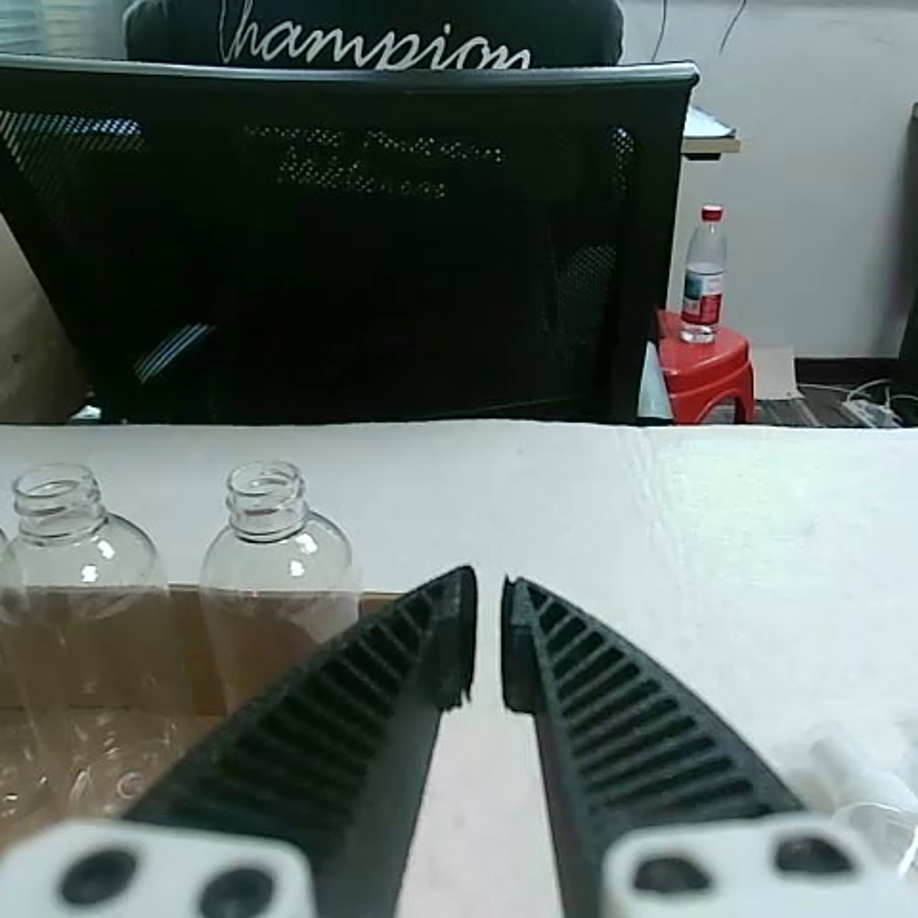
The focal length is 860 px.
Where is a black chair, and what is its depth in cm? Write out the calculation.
Pixel: (337, 230)
Endpoints: (13, 232), (668, 250)
Size in pixels = sqrt((668 - 13)^2 + (250 - 232)^2) = 655 px
True size: about 45.4 cm
Distance from the camera = focal length * true size / size in pixels = 860 * 45.4 / 655 = 59.6 cm
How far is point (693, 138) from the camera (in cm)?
156.4
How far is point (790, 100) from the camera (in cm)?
196.3
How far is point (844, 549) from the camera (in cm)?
38.7
